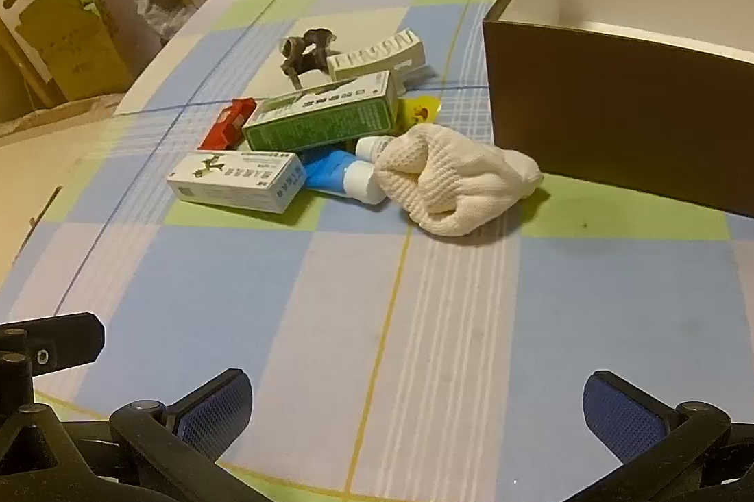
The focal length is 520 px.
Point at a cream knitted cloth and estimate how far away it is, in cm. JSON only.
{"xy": [451, 181], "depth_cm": 32.0}
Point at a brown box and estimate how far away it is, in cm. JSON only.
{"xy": [710, 73], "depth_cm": 24.7}
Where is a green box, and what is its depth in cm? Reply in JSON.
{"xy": [359, 107], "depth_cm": 36.7}
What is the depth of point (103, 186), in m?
0.462
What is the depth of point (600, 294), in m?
0.300
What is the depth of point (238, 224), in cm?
38.9
